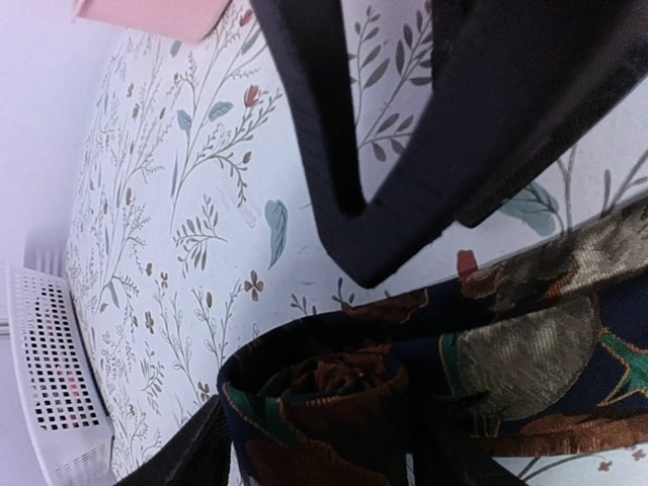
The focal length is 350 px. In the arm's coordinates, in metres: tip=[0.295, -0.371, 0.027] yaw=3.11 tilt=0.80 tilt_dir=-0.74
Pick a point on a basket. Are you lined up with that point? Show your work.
Basket: at (68, 422)
Where the gripper would land if it went straight down: (322, 412)
Error right in the image ≈ -0.346 m
Error up in the image ≈ -0.150 m
Image right, in the arm's axes = (cos(yaw), sin(yaw)) = (cos(3.11), sin(3.11)) = (-1.000, 0.032)
Image up, in the arm's axes = (-sin(yaw), cos(yaw)) = (-0.032, -1.000)
Move = error right × image right + error up × image up = -0.346 × (-1.000, 0.032) + (-0.150) × (-0.032, -1.000) = (0.351, 0.139) m
Goal = tip + move = (0.295, -0.371) + (0.351, 0.139) = (0.646, -0.232) m
Distance to move = √(0.351² + 0.139²) = 0.378 m
Lined up (within 0.02 m)? 0.378 ≥ 0.02, so no
